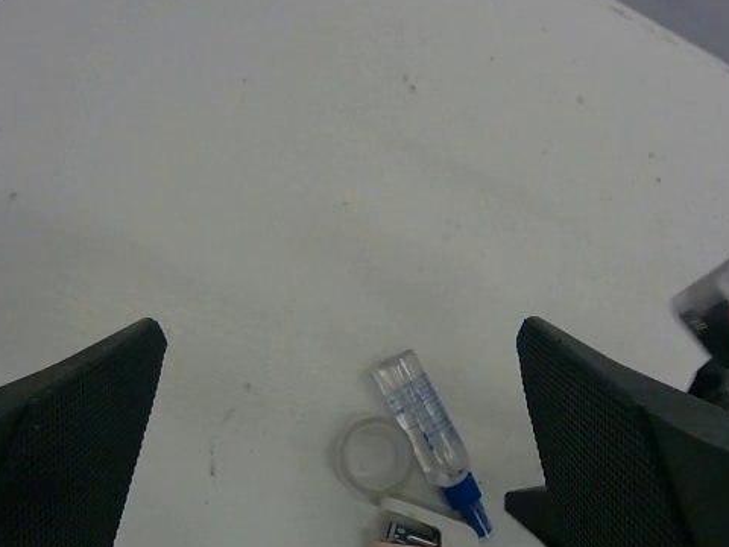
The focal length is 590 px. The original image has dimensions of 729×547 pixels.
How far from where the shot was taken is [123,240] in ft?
1.268

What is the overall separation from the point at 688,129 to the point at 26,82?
60.4 cm

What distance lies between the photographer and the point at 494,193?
1.633ft

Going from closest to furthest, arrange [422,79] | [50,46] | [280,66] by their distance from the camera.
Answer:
[50,46] < [280,66] < [422,79]

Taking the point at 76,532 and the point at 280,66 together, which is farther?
the point at 280,66

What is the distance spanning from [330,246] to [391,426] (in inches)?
5.26

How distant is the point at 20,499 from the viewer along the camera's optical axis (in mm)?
89

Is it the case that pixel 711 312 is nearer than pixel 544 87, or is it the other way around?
pixel 711 312

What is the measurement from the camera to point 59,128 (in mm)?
397

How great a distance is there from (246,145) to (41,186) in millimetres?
140

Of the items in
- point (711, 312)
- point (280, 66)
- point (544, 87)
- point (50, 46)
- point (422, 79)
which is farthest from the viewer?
point (544, 87)

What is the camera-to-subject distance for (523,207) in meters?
0.503

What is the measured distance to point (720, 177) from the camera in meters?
0.599

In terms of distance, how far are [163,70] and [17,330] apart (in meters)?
0.211

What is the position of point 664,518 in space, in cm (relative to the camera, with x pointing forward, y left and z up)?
(8.4, -4.3, -3.5)

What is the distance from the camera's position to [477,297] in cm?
46.0

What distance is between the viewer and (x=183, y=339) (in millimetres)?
379

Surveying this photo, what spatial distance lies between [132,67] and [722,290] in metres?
0.402

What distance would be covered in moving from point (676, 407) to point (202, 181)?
375 millimetres

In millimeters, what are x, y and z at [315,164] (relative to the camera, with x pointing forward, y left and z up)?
(451, 38, 83)

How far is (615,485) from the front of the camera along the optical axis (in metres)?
0.098

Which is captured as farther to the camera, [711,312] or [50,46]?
[50,46]

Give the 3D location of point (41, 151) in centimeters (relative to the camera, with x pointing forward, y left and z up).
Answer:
(38.8, 21.3, 8.1)
